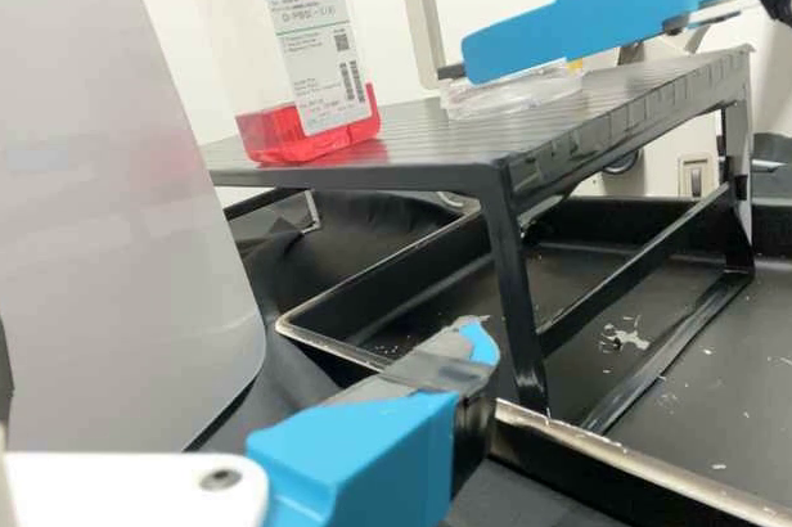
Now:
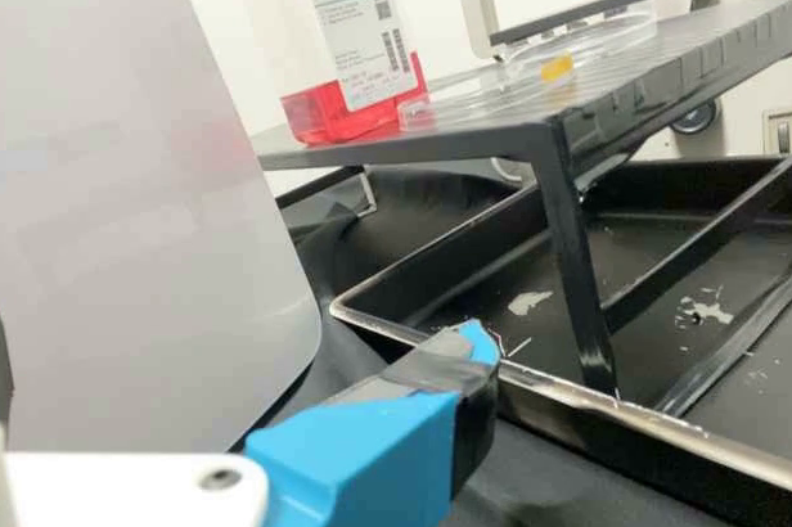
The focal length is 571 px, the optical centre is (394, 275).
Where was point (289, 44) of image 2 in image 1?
[248, 67]
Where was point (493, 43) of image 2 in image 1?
[440, 76]
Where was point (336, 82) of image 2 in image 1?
[293, 107]
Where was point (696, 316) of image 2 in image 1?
[617, 342]
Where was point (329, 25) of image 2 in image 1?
[289, 52]
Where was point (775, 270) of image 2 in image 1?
[687, 302]
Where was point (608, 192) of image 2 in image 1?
[542, 223]
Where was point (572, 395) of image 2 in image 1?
[509, 413]
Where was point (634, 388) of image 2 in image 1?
[562, 408]
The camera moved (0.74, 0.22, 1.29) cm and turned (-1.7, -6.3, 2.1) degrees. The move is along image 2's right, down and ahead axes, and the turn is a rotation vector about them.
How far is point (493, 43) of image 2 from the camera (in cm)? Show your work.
Match in image 1: (440, 76)
Lens distortion: small
Corrected for the turn = (440, 76) rotated by (1.7, 6.3, -2.1) degrees = (497, 51)
Disparity in y = 51 - 43 = 8 px, too small to triangulate
Estimated depth: about 55.1 cm
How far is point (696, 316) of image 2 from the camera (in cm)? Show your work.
Match in image 1: (617, 342)
Lens distortion: small
Corrected for the turn = (617, 342) rotated by (1.7, 6.3, -2.1) degrees = (694, 318)
Disparity in x = 694 - 696 = -2 px, too small to triangulate
Estimated depth: about 33.0 cm
